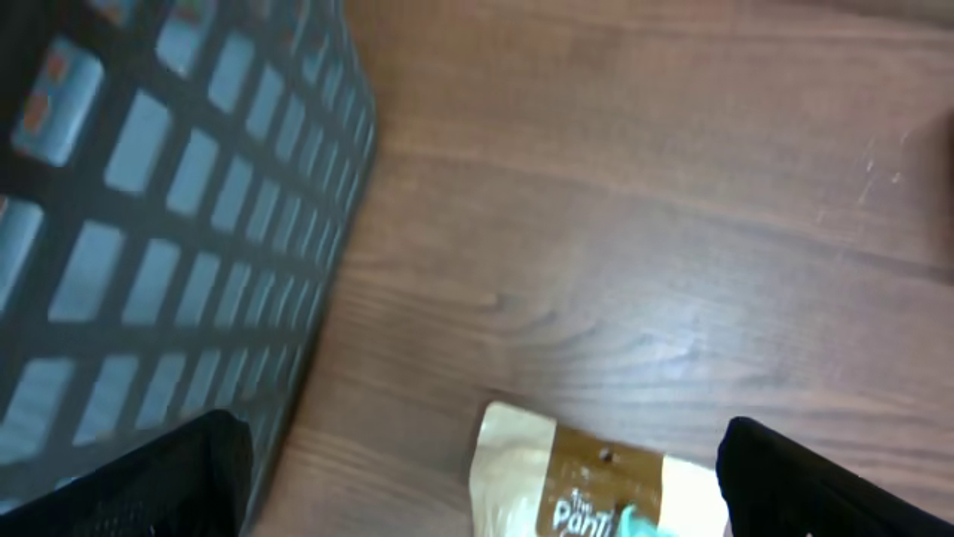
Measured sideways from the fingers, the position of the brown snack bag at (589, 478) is 0.066 metres to the right.
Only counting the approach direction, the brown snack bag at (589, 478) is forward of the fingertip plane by 0.130 metres.
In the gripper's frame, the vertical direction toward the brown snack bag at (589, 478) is down.
